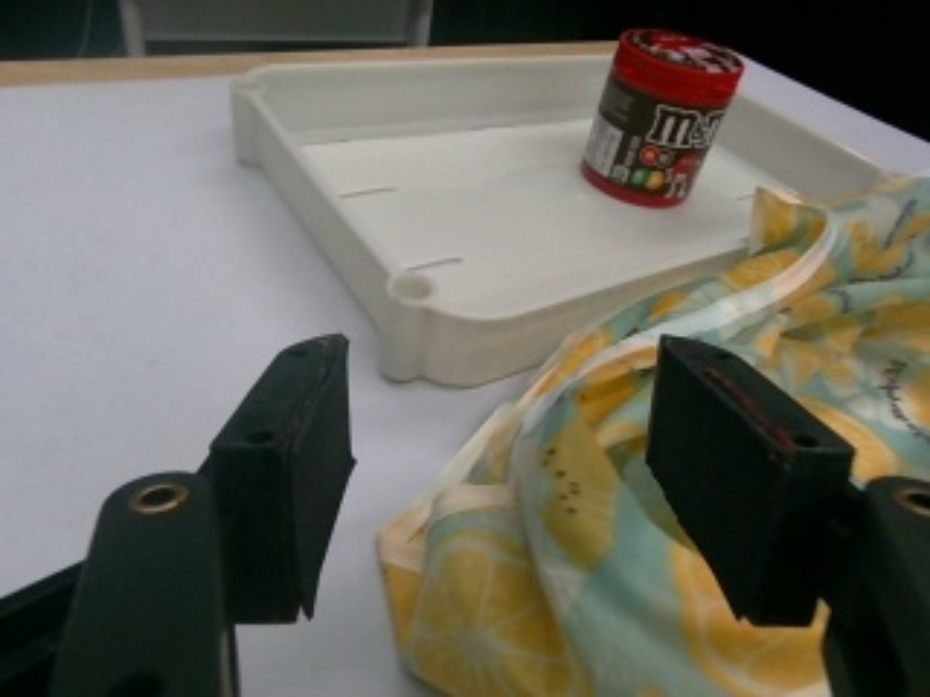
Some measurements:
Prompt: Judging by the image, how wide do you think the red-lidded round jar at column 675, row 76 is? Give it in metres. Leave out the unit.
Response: 0.060

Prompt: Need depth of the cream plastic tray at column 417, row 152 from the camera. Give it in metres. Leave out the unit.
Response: 0.354

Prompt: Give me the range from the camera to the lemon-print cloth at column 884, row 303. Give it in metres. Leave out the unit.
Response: 0.251

